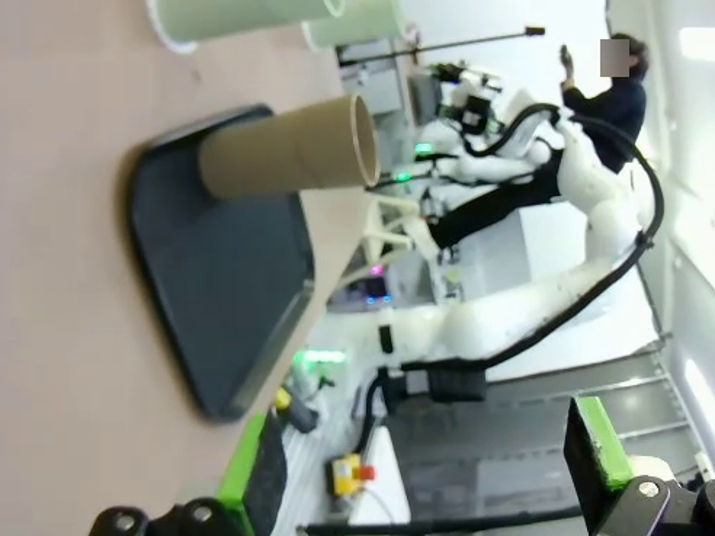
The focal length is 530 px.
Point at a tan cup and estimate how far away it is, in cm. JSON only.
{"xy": [314, 147], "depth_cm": 45.0}
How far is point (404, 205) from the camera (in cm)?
227.3
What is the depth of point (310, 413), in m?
0.917
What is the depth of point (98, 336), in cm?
32.3
